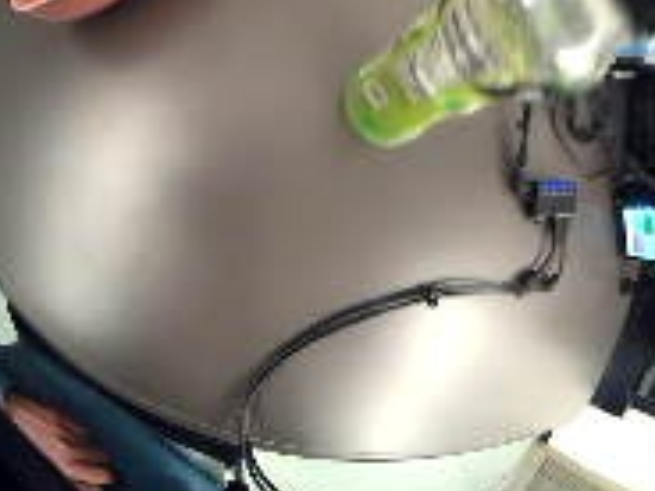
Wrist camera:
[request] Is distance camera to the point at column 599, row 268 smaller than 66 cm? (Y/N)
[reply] Y
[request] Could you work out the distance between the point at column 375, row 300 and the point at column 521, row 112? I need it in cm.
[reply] About 26.8 cm
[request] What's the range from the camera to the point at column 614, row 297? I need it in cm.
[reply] About 30.1 cm
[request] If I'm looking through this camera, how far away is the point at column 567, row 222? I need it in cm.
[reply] About 25.5 cm
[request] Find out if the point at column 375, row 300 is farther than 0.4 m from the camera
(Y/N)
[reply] N
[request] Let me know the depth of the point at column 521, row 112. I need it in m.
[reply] About 0.229 m
